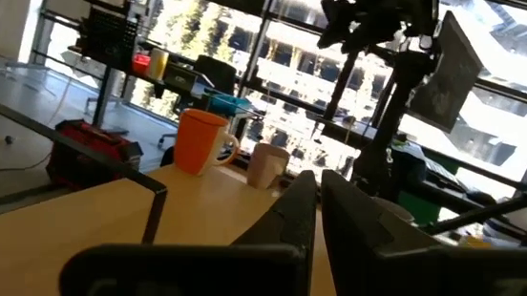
(1) how far do I still have to push forward to be even with the mug at (x=202, y=137)
Solution: Close to 39.7 centimeters.
(2) Should the TCP slide left or right to align with the mug at (x=202, y=137)?
Solution: Left for the mug at (x=202, y=137).
